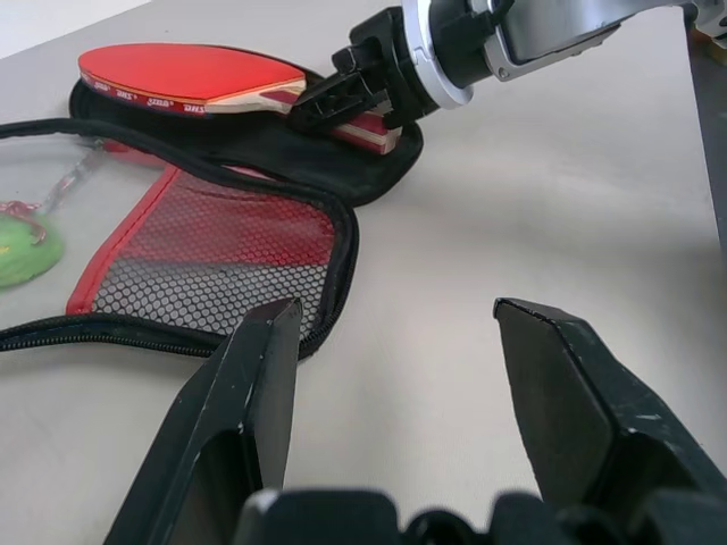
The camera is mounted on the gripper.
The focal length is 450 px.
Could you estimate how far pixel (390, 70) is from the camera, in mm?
I'd estimate 246 millimeters.
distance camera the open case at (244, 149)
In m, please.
0.295 meters or so.
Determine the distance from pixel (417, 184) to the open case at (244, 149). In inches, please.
Roughly 4.6 inches.
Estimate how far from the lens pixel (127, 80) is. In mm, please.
Looks like 302 millimeters.
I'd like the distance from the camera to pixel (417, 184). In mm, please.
285 millimeters from the camera.
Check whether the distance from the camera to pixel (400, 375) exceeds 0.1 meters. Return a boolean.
true
